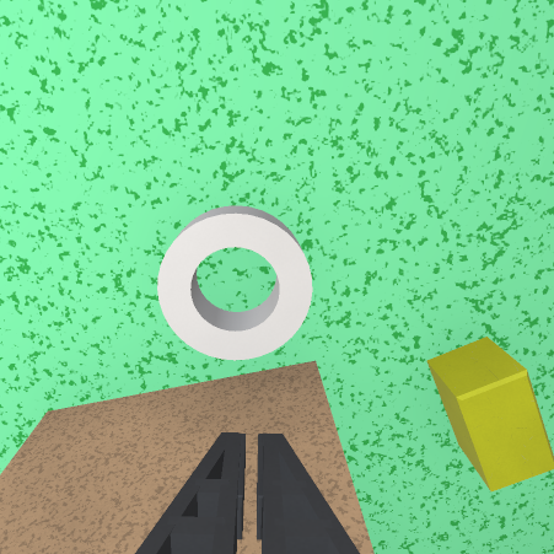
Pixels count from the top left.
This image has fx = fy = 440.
Question: Estimate how much forward motion is left before the fingertips draw even with the block at (493,413). Use a full sentence.
Answer: The forward offset of the block at (493,413) from the gripper's fingertips along the approach axis is 2.4 inches.

Question: Compute the x-y correction (tool frame, no approach) needed to point the gripper at pixel (31,471). Use a full sentence.
Answer: The horizontal and vertical correction to target pixel (31,471) is 3.1 inches left and 1.9 inches down.

Question: Please say distance from gripper finger tip until the roll of tape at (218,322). Use a full sentence.
Answer: The roll of tape is located 3.0 inches from the end effector's fingertips.

Question: Tell me whether the block at (493,413) sits left of the fingers. Yes or no?
Answer: no

